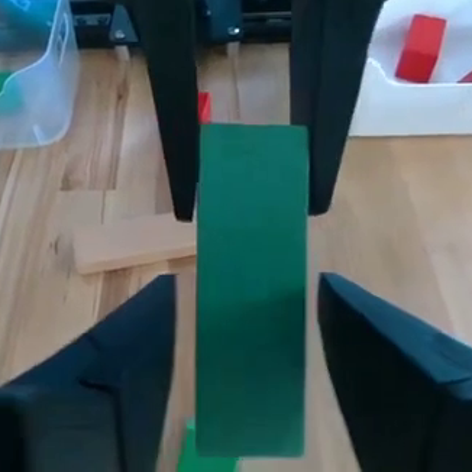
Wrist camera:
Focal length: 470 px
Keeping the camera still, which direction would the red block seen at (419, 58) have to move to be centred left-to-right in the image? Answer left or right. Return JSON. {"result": "left"}
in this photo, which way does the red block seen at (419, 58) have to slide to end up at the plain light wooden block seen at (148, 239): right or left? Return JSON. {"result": "left"}
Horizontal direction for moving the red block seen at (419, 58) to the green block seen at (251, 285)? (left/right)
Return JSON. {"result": "left"}
